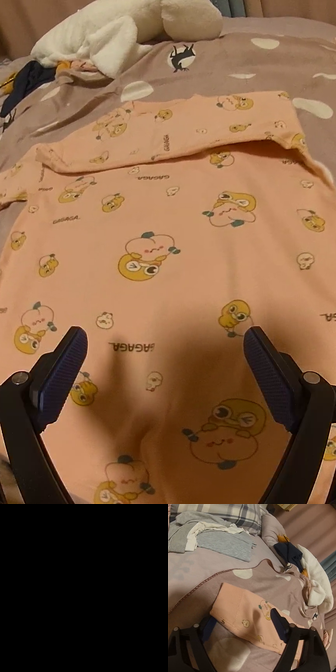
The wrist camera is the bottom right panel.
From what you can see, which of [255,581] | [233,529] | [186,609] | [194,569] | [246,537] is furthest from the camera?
[246,537]

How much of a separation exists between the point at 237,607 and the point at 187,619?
79mm

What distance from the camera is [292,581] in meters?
0.315

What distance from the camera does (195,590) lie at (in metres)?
0.093

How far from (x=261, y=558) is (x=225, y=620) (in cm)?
27.2

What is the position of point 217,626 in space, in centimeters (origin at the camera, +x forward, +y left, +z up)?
(9.1, 4.6, -5.2)

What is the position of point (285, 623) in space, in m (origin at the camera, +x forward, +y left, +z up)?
(0.077, -0.038, -0.040)

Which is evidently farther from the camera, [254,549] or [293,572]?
[293,572]

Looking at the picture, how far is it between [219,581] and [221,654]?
4.56 inches

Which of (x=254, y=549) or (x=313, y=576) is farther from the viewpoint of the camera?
(x=313, y=576)

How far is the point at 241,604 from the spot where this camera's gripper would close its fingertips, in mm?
11

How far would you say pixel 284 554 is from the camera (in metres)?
0.435

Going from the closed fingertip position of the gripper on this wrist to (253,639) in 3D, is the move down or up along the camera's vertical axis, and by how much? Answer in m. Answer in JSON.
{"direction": "down", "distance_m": 0.044}

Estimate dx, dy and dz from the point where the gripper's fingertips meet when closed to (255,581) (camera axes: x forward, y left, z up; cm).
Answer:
(6.4, -1.9, 5.2)

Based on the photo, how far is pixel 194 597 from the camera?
87 millimetres

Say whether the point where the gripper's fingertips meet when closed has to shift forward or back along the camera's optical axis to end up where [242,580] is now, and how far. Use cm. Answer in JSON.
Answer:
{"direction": "forward", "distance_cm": 3.7}

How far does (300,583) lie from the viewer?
0.384 meters

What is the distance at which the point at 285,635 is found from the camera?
6.7 cm

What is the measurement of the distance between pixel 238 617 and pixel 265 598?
8.7cm

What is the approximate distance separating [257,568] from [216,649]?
0.222m

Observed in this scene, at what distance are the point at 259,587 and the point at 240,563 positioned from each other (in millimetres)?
78

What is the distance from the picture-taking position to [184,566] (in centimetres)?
9.3

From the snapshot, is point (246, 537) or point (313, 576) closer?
point (246, 537)

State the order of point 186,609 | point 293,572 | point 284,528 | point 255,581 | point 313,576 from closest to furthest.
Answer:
1. point 186,609
2. point 255,581
3. point 293,572
4. point 313,576
5. point 284,528

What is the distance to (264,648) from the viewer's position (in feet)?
0.373

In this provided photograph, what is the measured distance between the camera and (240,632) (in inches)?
4.02

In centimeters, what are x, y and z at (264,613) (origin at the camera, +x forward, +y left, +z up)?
(15.3, -2.5, -5.1)
